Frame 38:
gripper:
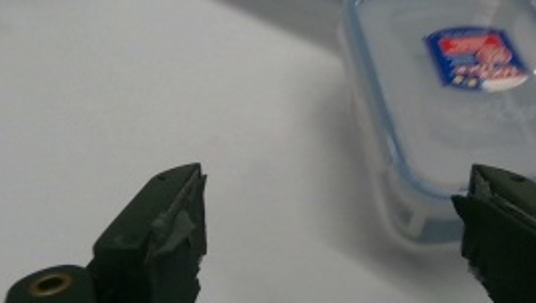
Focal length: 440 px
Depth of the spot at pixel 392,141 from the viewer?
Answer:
Close to 0.156 metres.
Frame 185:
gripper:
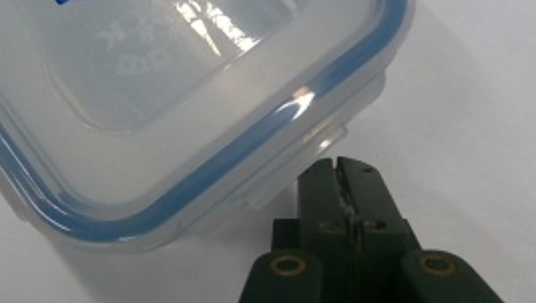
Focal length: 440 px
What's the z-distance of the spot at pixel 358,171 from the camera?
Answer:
0.107 metres.
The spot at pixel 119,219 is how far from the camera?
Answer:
The depth is 0.130 metres.
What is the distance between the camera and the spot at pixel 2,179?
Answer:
Depth: 0.127 metres.
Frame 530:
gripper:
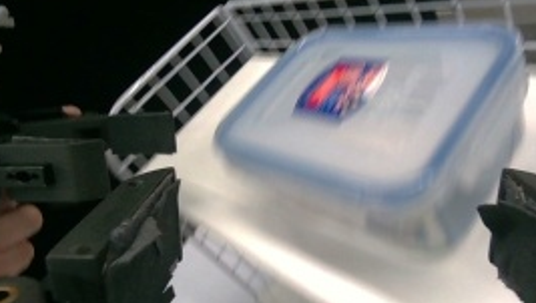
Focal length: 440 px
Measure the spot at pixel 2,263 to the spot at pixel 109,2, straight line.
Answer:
0.702 metres
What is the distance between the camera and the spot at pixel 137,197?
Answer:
It's roughly 0.084 metres from the lens.
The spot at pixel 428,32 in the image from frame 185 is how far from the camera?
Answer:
Roughly 0.146 metres.
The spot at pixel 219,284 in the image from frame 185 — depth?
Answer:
That's 0.127 metres.
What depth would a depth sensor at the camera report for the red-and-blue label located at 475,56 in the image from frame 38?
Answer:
Around 0.175 metres.
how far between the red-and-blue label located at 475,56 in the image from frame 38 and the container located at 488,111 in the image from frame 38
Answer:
About 0.029 metres.
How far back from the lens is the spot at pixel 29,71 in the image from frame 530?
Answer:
Roughly 0.807 metres from the viewpoint.
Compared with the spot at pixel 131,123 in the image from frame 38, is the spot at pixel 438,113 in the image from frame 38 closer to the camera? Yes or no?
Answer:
Yes.
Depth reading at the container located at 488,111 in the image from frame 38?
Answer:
I'd say 0.159 metres.
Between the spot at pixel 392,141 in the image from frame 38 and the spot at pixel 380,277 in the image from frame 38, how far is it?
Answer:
Approximately 0.061 metres.
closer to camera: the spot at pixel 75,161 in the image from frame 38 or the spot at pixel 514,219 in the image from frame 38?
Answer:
Going with the spot at pixel 514,219 in the image from frame 38.
